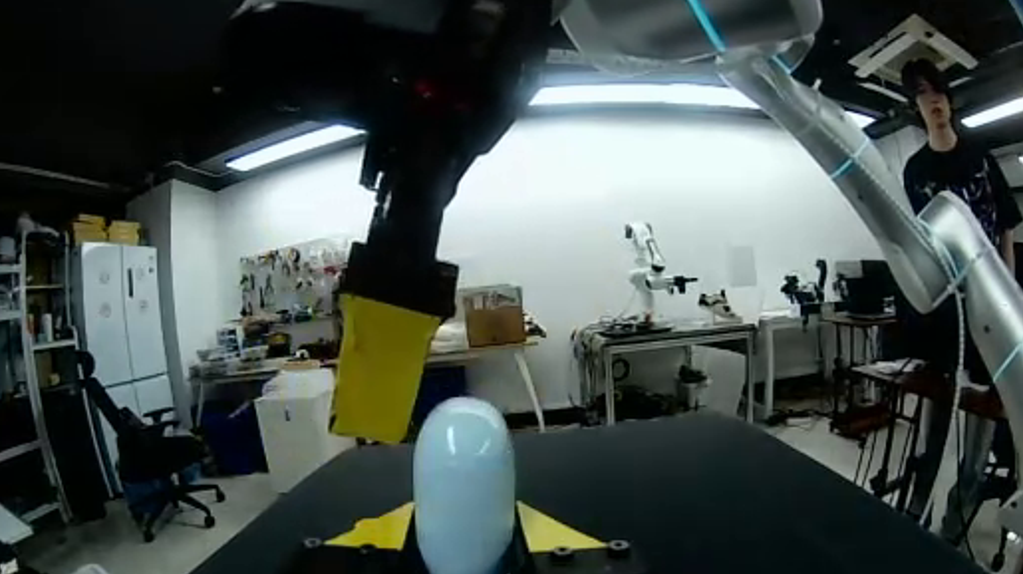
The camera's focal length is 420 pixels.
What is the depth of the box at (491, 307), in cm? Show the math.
Real size ≈ 35.7 cm
Opposite edges: (489, 286), (496, 345)
Apparent size = sqrt((496 - 489)^2 + (345 - 286)^2) = 59 px
Depth = focal length * real size / apparent size = 420 * 35.7 / 59 = 254.1 cm
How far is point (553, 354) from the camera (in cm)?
311.6
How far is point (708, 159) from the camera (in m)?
2.827
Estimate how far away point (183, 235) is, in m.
3.009
